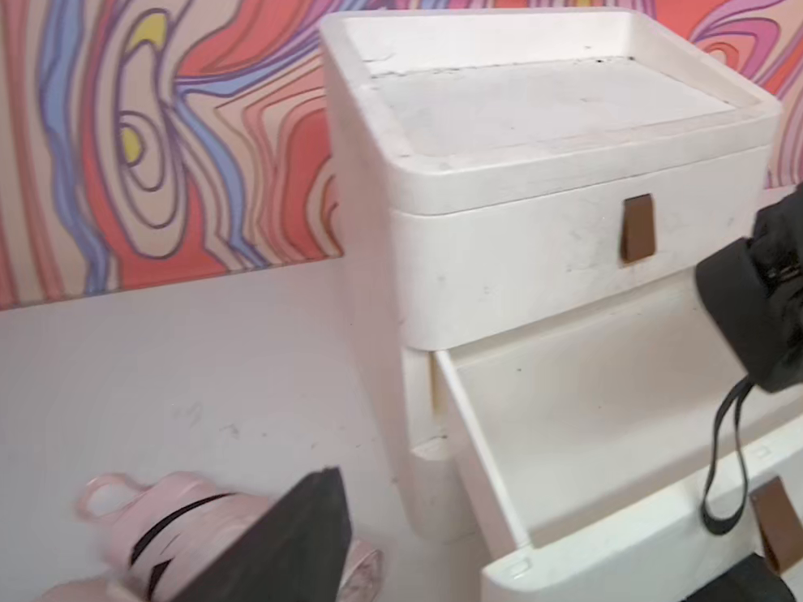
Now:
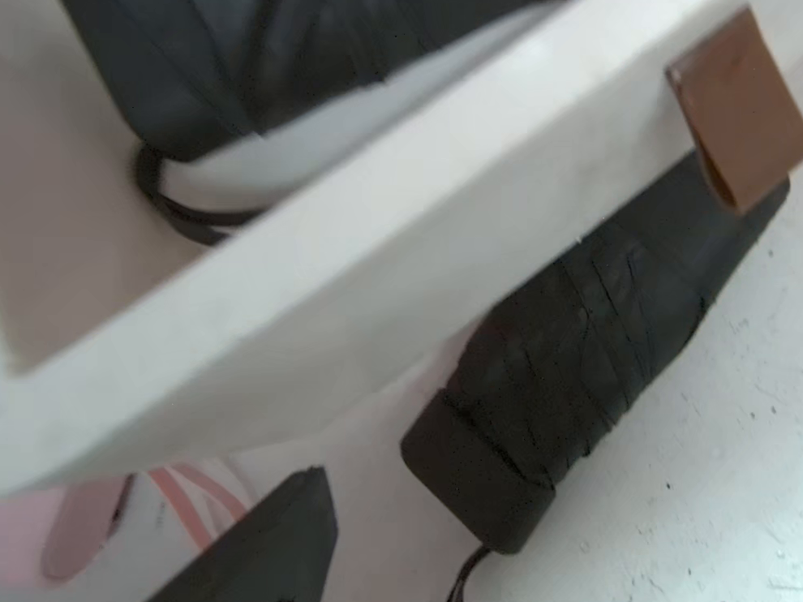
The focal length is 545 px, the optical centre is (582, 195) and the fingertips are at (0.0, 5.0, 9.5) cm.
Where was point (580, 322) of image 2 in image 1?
out of view
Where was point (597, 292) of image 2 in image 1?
out of view
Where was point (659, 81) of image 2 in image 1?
[744, 500]
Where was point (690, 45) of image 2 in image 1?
[758, 485]
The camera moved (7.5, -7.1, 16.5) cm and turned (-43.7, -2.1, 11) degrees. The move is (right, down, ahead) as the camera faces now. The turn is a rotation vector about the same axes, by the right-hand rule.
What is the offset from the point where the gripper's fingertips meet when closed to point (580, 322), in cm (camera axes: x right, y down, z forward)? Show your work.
Match in image 1: out of view, so can't triangulate
Depth by eye ~ 18.3 cm
Right of the camera ~ -0.1 cm
Down from the camera ~ 4.0 cm
From the fingertips = (right, down, depth) - fingertips = (-0.1, 4.0, 18.3) - (0.0, 5.0, 9.5) = (-0.1, -1.0, 8.8) cm
Between the fingers? no
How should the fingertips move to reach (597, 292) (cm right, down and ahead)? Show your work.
Match in image 1: out of view, so can't triangulate
Depth by eye ~ 18.5 cm
Right of the camera ~ 0.5 cm
Down from the camera ~ 3.1 cm
From the fingertips = (right, down, depth) - fingertips = (0.5, 3.1, 18.5) - (0.0, 5.0, 9.5) = (0.5, -1.9, 9.0) cm
Between the fingers? no
